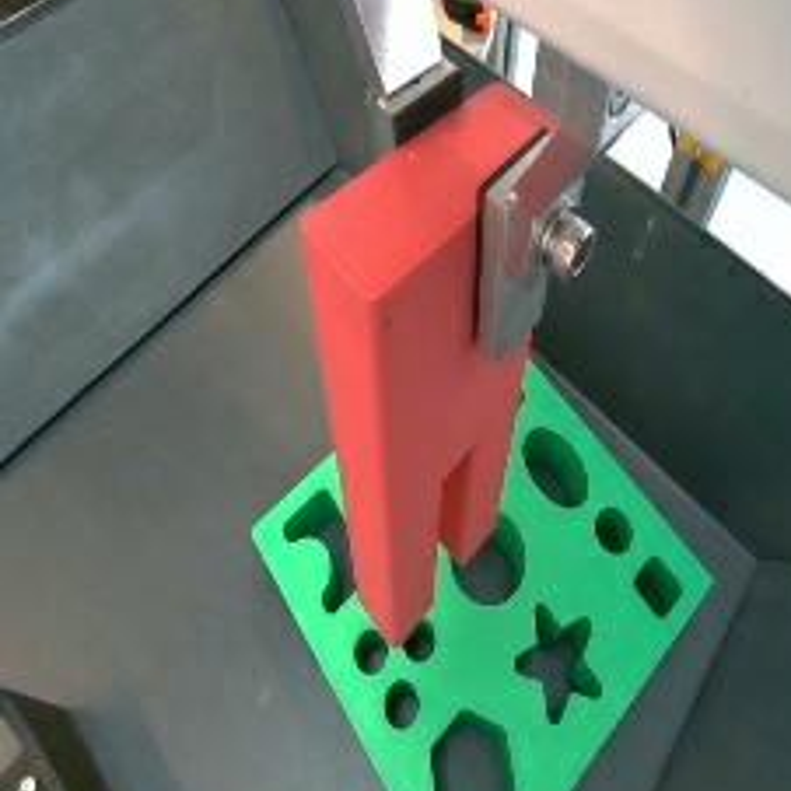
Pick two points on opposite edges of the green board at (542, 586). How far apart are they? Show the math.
Physical span ≈ 23.9 cm
Edge pixels: (340, 695), (664, 522)
Span in the image = sqrt((664 - 340)^2 + (695 - 522)^2) = 367 px
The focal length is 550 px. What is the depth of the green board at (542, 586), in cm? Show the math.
Depth = focal length * physical span / span in the image = 550 * 23.9 / 367 = 35.8 cm
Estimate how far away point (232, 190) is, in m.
0.535
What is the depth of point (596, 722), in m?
0.337
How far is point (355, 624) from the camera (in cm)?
35.9
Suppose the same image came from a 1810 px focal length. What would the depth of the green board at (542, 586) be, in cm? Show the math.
Depth = focal length * physical span / span in the image = 1810 * 23.9 / 367 = 117.9 cm
